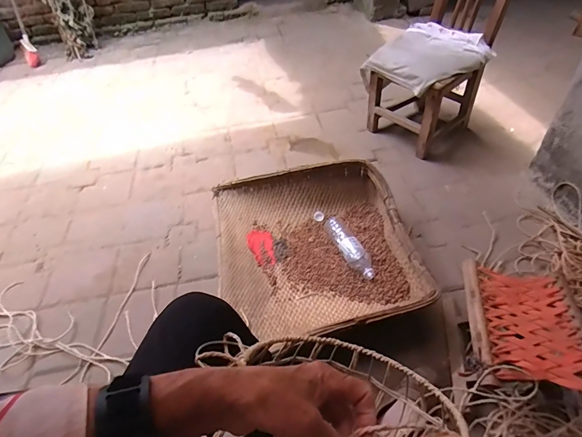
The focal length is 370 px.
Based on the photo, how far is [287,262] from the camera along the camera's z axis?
3.649ft

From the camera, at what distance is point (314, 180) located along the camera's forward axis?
123.3 centimetres

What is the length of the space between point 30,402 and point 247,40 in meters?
2.70

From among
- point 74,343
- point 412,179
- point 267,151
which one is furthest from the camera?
point 267,151

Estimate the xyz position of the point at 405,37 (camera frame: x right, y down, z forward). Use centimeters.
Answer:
(44.3, -70.1, 142.1)

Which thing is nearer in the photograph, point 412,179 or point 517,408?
point 517,408

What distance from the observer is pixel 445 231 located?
1.19m

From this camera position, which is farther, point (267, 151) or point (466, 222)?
point (267, 151)

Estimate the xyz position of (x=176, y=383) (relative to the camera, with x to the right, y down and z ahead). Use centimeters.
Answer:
(-8.4, 12.1, 27.0)

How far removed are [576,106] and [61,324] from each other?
1.62 metres

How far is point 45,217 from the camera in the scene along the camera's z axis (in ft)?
4.52

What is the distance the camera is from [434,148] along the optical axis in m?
1.51

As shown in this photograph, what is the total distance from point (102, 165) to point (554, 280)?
65.01 inches

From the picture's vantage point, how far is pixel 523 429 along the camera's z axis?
28.37 inches

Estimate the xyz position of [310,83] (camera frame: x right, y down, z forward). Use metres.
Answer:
(0.107, -0.735, 2.001)

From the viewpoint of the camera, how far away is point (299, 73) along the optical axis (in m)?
2.10

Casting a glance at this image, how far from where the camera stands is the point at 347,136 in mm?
1580

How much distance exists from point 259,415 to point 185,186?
1255 mm

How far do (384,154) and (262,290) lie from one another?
79.8 cm

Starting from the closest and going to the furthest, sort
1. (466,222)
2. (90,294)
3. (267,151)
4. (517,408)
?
(517,408) → (90,294) → (466,222) → (267,151)

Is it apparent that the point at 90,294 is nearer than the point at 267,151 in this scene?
Yes

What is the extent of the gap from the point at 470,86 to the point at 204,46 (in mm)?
1829

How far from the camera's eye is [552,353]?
70.9 cm
